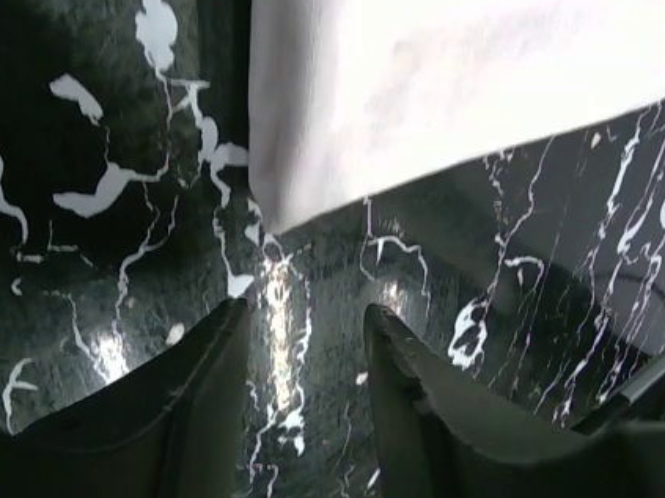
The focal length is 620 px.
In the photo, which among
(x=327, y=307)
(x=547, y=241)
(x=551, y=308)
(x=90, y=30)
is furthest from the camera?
(x=551, y=308)

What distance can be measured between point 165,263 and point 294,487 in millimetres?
130

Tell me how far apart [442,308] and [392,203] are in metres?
0.069

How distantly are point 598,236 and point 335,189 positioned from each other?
0.206 meters

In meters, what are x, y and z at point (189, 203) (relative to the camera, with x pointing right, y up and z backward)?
(-0.033, 0.011, -0.141)

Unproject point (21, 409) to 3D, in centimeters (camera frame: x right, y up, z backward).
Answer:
(-7.2, -3.7, -13.9)

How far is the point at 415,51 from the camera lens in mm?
143

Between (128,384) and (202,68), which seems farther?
(202,68)

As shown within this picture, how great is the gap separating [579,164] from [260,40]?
0.577 feet

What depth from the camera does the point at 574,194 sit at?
10.44 inches

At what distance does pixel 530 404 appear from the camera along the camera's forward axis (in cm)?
36.6

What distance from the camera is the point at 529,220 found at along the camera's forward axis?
0.824 feet

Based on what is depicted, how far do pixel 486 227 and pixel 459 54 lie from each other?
9.4 centimetres

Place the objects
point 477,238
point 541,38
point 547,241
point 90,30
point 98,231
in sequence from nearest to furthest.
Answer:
point 90,30
point 98,231
point 541,38
point 477,238
point 547,241

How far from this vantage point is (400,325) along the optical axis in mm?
127

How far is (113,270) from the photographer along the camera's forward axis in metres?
0.137

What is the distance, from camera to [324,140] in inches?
5.27

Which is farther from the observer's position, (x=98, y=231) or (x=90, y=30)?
(x=98, y=231)

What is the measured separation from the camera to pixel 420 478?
3.29 inches

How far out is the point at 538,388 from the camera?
360mm

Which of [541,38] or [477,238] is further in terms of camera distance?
[477,238]

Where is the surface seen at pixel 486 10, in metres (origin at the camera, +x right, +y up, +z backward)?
(0.037, 0.058, -0.147)

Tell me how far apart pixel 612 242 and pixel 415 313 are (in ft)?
0.490
